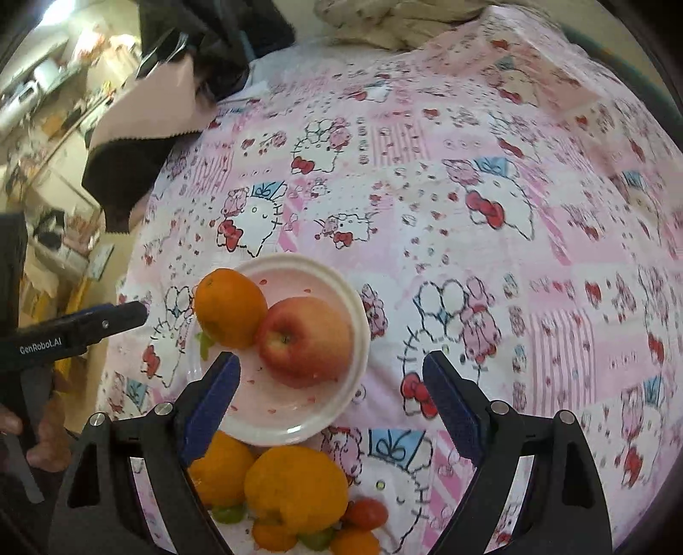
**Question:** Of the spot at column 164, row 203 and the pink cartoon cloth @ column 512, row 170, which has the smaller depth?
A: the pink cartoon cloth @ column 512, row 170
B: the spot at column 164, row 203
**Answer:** A

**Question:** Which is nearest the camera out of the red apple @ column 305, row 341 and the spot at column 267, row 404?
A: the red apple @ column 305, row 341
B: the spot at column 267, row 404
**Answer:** A

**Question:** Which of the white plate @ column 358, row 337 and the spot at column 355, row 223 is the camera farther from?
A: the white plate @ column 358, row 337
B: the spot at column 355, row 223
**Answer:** B

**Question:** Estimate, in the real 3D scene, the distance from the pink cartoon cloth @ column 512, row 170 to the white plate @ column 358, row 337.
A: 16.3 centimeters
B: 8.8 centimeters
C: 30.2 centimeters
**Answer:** C

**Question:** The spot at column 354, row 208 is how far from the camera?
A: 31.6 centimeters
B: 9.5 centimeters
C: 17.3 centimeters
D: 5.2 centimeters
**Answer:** A

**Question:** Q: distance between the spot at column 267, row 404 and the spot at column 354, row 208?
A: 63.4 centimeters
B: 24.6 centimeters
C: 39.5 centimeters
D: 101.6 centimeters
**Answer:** B

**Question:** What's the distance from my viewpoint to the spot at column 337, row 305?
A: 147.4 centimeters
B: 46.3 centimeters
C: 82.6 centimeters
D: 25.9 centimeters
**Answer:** D

